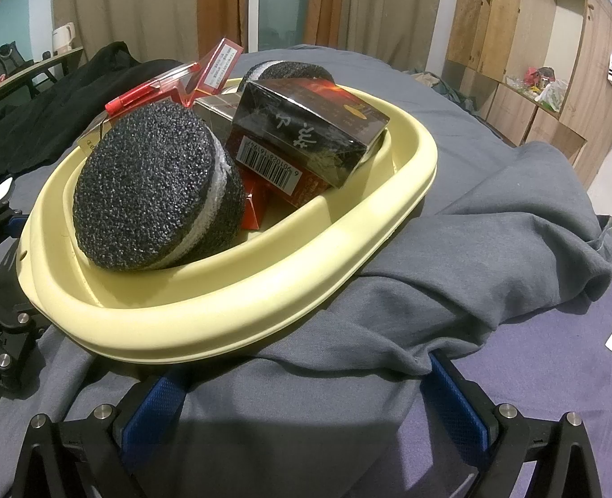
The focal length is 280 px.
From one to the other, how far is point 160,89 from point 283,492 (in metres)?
0.251

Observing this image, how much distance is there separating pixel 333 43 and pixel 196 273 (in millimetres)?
2050

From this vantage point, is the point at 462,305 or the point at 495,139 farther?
the point at 495,139

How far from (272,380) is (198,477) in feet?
0.163

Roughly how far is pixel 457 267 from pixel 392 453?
3.28 inches

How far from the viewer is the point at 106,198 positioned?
0.085 m

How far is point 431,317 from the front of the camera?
103mm

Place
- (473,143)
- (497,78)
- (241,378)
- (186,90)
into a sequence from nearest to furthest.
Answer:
(241,378)
(186,90)
(473,143)
(497,78)

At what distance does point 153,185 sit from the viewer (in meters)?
0.086

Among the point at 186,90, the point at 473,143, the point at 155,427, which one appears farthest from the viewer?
the point at 473,143

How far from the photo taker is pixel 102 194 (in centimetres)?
8.5

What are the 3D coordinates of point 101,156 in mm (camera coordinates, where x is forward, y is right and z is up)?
(86, -83, 40)

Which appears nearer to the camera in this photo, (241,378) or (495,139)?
(241,378)

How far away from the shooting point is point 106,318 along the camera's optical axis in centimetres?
7.1

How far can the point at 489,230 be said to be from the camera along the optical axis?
120mm

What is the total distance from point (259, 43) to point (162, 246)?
2230 mm

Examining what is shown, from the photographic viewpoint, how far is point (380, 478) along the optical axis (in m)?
0.076

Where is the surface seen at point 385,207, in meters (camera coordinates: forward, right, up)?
(0.104, 0.030, 0.016)

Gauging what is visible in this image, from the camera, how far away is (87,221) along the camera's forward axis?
84 millimetres

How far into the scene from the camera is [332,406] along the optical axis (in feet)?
0.301

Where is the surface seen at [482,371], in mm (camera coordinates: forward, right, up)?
(103, 84, -56)

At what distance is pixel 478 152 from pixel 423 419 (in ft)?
0.861

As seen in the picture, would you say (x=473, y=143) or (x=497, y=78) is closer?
(x=473, y=143)
